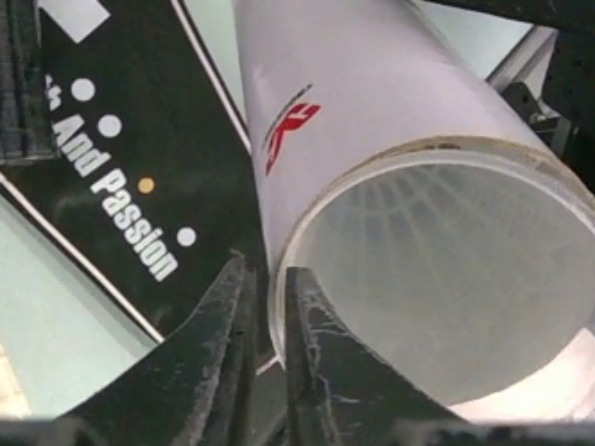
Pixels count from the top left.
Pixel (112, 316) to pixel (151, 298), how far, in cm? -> 2.7cm.
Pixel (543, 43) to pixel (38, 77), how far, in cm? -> 44.1cm.
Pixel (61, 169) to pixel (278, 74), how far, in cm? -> 24.5cm.
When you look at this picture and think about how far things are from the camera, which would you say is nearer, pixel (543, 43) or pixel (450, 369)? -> Pixel (450, 369).
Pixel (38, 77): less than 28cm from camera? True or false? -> False.
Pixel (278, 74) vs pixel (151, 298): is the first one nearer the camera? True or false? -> True.
